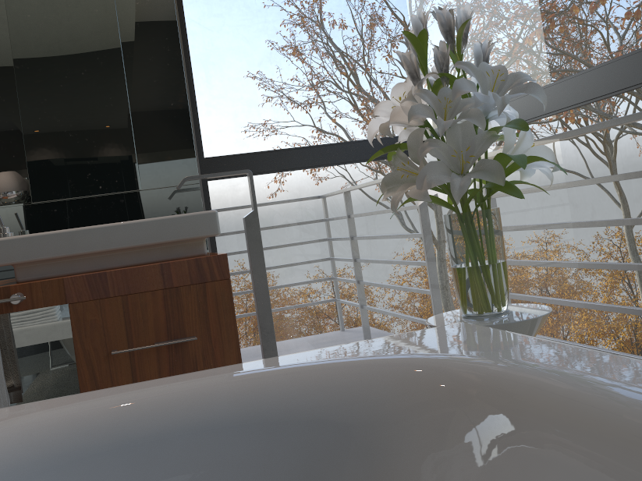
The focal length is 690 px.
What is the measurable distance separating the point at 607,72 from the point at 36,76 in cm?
194

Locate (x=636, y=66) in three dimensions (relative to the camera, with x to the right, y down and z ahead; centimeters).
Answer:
(79, -44, 175)

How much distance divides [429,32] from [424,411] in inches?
175

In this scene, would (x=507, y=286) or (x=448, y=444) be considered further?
(x=507, y=286)

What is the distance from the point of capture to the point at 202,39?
17.0ft

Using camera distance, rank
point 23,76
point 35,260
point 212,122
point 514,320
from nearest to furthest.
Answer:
point 514,320, point 35,260, point 23,76, point 212,122

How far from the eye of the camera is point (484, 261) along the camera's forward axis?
1.68 meters

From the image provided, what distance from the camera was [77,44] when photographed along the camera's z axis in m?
2.55

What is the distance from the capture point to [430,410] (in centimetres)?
115

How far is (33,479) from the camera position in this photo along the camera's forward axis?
1.10 metres

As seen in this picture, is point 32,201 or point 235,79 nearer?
point 32,201

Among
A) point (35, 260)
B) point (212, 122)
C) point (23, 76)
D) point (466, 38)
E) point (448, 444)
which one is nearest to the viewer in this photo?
point (448, 444)

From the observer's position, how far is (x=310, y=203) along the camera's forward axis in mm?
5351

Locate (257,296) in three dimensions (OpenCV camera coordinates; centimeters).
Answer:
(-22, 20, 246)

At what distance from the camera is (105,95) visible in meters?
2.57

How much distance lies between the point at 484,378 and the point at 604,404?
242mm

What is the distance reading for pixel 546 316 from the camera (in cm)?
166

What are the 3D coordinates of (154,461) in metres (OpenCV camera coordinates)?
(-0.28, 0.37, 1.18)

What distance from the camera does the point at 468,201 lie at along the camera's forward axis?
1678 millimetres

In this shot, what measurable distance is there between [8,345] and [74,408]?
1.04 metres

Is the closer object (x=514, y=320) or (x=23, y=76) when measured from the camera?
(x=514, y=320)

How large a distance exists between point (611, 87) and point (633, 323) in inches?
1741

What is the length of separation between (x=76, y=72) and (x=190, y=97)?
0.44m
